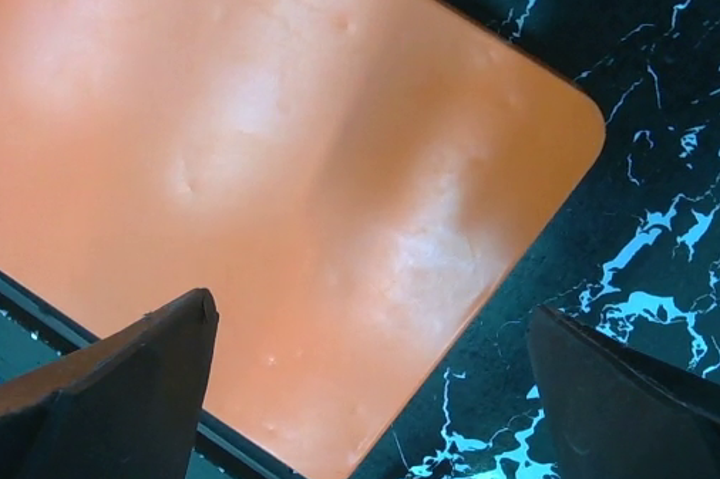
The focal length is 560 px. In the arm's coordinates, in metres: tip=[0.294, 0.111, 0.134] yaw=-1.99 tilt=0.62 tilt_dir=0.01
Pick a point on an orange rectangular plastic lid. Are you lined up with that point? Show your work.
Orange rectangular plastic lid: pixel (175, 94)
Going straight down, the gripper lands at: (413, 249)
Offset right in the image: about -0.091 m
Offset up in the image: about 0.054 m
Image right, in the arm's axes = (cos(yaw), sin(yaw)) = (cos(-1.99), sin(-1.99)) = (-0.407, -0.913)
Image up, in the arm's axes = (-sin(yaw), cos(yaw)) = (0.913, -0.407)
Move = offset right * image right + offset up * image up = -0.091 * (-0.407, -0.913) + 0.054 * (0.913, -0.407) = (0.086, 0.061) m
New position = tip + move = (0.294, 0.111) + (0.086, 0.061) = (0.380, 0.172) m
Distance to move = sqrt(0.086^2 + 0.061^2) = 0.105 m
Lined up (within 0.02 m)? 0.105 >= 0.02, so no
